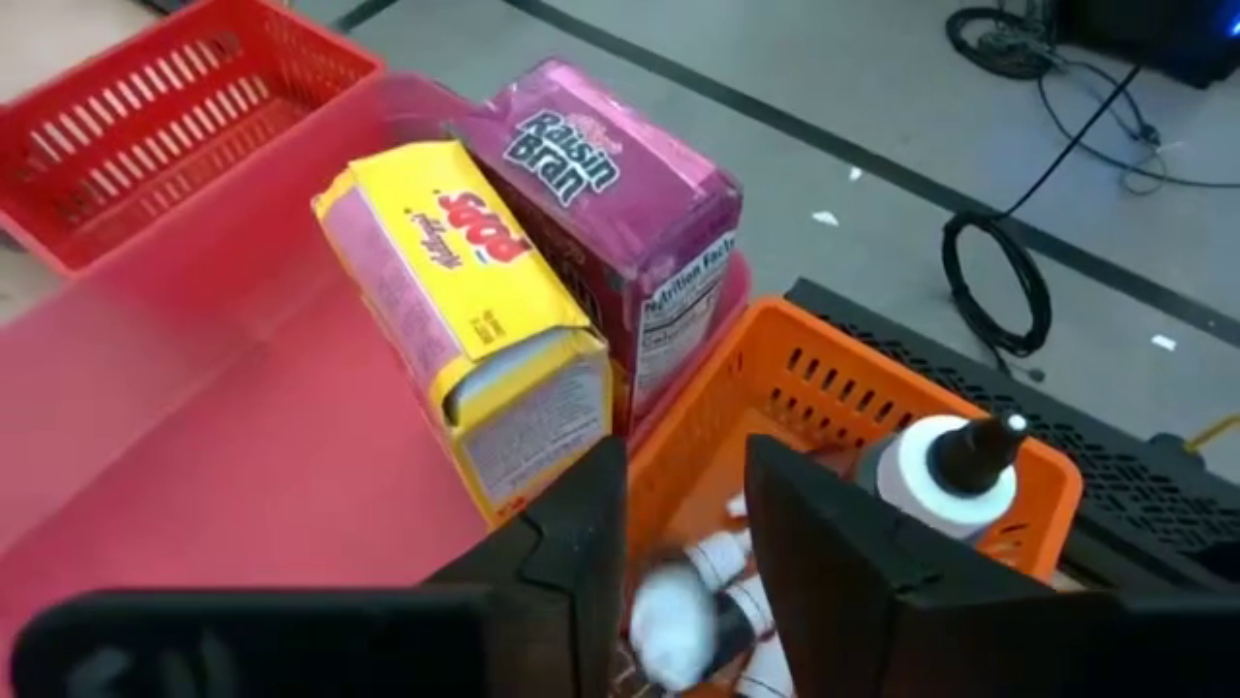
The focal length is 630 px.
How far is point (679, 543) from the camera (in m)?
0.224
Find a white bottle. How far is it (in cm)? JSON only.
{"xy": [946, 475], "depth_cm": 13.8}
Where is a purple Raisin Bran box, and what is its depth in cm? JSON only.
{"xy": [619, 185], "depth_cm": 14.8}
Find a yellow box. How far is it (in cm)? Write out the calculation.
Location: (475, 353)
Endpoints: (401, 355), (553, 270)
Span in the image = √((553 − 401)² + (355 − 270)²) = 174 px
True span ≈ 3.6 cm
Distance from the camera = focal length × true span ÷ span in the image = 630 × 3.6 ÷ 174 = 13.0 cm
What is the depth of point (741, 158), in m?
1.526
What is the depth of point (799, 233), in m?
1.406
